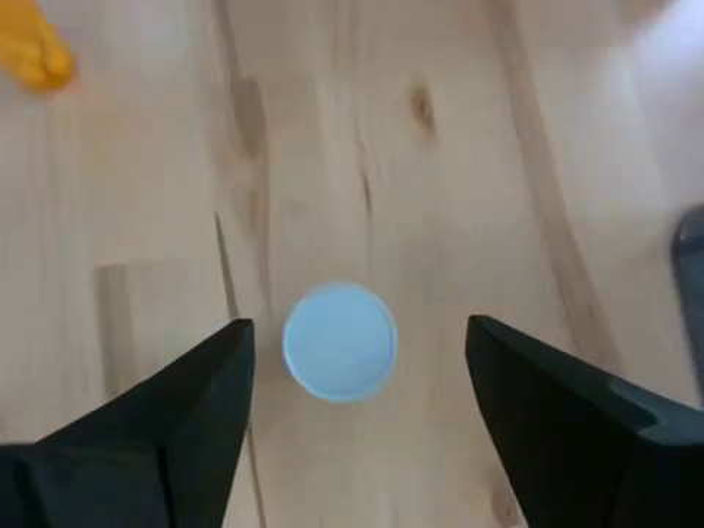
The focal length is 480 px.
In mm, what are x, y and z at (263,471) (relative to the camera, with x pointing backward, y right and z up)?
(-156, -29, -68)

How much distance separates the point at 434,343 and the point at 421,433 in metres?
0.031

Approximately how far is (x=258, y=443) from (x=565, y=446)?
10.9 cm

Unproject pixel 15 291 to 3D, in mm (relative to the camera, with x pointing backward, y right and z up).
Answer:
(-153, -113, -9)

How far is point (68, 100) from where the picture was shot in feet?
0.542

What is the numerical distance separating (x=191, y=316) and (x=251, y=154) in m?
0.061

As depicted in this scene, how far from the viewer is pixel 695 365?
183 mm

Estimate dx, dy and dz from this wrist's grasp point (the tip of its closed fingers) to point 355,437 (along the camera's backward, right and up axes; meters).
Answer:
(-0.052, -0.003, -0.041)

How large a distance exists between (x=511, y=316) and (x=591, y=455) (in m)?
0.111

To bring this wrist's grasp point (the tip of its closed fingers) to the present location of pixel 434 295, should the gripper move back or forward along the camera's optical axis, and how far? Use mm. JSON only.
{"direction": "forward", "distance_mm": 63}

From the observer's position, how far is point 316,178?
174 mm

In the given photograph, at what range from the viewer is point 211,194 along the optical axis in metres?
0.167

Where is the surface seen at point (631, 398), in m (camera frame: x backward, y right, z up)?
(-0.070, 0.040, -0.019)

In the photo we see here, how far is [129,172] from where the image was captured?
0.164 m

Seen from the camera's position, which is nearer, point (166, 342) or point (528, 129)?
point (166, 342)

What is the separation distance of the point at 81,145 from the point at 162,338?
2.92 inches

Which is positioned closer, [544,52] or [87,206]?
[87,206]

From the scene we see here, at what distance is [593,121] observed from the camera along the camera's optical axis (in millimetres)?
193

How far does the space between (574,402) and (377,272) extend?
10.5cm

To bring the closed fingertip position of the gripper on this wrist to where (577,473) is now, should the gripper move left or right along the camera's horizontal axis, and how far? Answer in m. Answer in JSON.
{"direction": "right", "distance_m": 0.028}

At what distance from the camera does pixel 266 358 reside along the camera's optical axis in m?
0.161

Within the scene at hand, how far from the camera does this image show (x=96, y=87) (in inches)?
6.58

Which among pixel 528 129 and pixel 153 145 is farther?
pixel 528 129

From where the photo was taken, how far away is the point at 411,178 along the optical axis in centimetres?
17.9

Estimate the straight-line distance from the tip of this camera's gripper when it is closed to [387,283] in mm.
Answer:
63
